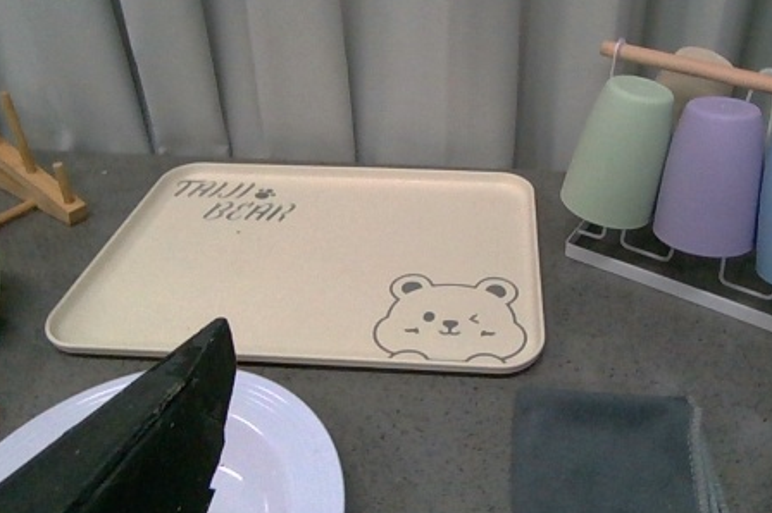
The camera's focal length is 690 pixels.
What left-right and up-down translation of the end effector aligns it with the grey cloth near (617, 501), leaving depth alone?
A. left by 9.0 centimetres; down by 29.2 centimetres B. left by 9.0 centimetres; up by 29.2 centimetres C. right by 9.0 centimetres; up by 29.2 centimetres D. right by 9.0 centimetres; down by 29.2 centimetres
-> D.
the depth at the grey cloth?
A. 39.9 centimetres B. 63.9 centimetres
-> A.
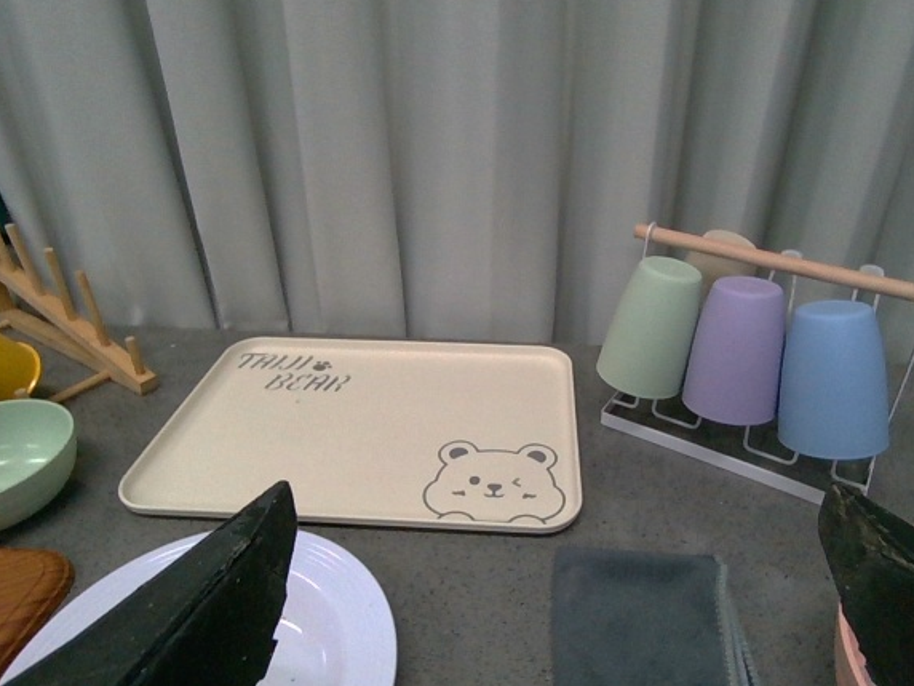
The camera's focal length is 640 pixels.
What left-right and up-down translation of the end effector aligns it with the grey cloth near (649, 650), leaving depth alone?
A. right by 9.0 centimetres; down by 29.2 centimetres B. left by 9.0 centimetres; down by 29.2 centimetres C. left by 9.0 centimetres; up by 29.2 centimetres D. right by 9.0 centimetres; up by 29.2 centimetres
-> A.
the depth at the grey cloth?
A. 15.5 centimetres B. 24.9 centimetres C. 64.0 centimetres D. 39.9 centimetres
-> D.
